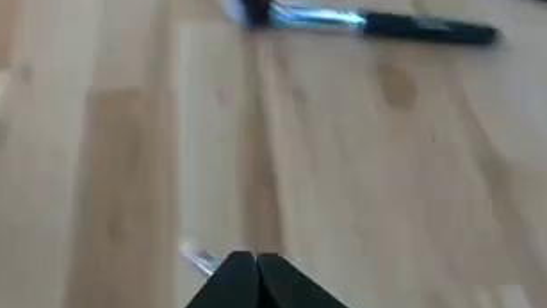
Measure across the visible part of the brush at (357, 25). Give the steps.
Real size ≈ 13.9 cm
Opposite edges: (223, 3), (485, 46)
Apparent size = √((485 - 223)² + (46 - 3)²) = 266 px
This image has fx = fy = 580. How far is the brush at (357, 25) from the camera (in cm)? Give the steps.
Depth = focal length × real size / apparent size = 580 × 13.9 / 266 = 30.3 cm
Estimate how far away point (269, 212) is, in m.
0.24
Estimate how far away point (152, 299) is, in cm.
21.9
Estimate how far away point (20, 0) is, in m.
0.33
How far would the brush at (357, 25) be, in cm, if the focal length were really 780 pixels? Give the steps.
Depth = focal length × real size / apparent size = 780 × 13.9 / 266 = 40.8 cm
